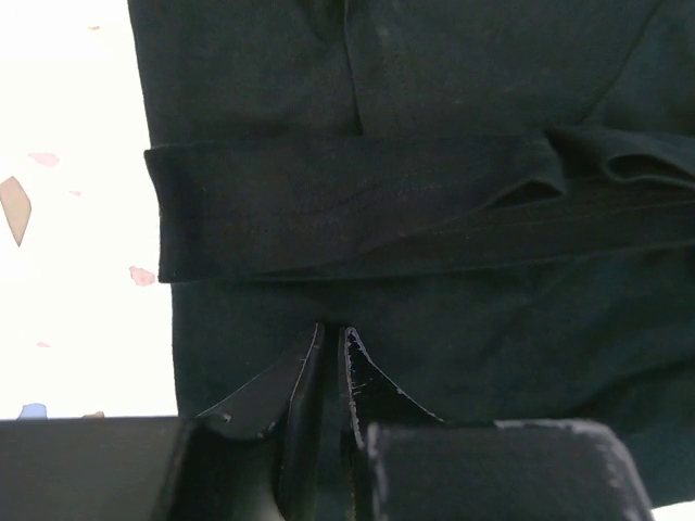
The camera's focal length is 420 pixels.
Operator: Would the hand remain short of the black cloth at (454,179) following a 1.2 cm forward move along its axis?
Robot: yes
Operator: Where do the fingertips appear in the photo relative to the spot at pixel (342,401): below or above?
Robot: above
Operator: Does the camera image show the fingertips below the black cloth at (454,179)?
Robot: yes
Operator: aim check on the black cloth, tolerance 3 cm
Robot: no
